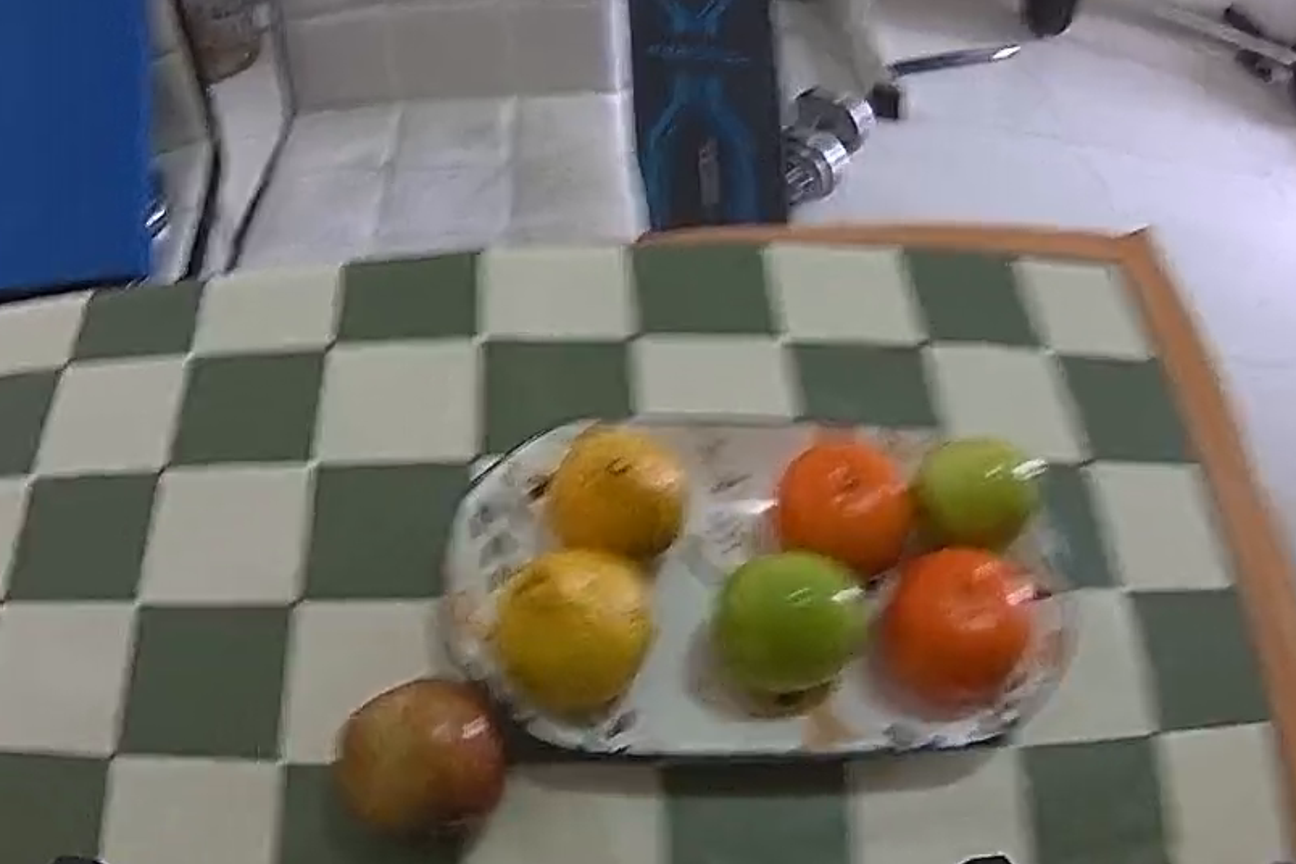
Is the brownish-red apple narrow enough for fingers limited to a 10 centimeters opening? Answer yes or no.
Yes.
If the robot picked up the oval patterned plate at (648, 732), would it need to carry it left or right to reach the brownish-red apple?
Left.
